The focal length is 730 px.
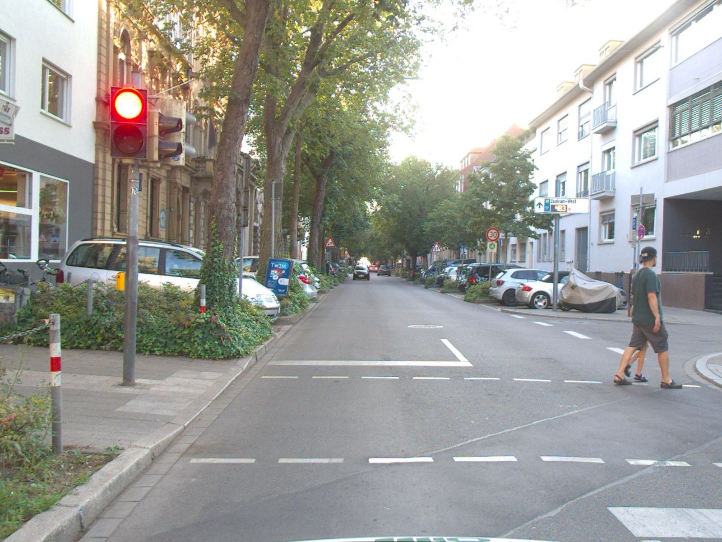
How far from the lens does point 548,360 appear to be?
1165 centimetres

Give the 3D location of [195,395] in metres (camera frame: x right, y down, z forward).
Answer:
(-1.85, 1.33, 8.27)

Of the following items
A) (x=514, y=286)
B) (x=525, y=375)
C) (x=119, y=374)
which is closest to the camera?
(x=119, y=374)

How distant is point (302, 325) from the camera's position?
695 inches

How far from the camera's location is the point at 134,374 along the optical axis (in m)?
8.45

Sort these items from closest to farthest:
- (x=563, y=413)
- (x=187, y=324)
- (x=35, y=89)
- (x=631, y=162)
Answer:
(x=563, y=413) < (x=187, y=324) < (x=35, y=89) < (x=631, y=162)

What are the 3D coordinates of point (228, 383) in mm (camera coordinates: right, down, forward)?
(-1639, 1332, 9145)

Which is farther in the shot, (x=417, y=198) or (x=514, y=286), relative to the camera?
(x=417, y=198)

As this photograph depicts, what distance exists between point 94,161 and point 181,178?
9252 mm

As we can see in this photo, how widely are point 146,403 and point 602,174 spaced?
30.2 meters

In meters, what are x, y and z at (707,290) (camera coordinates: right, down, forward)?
(11.78, 0.64, 24.28)

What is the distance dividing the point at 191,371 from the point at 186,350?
1.06 meters

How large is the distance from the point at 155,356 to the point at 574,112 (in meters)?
34.6

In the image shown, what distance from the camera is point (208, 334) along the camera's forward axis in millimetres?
10827

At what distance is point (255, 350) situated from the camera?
11.5m

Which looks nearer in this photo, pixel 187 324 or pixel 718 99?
pixel 187 324

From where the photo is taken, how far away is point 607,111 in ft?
109

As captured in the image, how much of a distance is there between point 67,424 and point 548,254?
42.3 metres

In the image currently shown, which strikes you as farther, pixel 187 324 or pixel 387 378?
pixel 187 324

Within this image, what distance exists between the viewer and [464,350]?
40.8ft

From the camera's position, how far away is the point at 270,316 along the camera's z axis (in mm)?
14024

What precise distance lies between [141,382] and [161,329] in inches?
92.0

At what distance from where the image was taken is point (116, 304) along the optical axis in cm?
1140
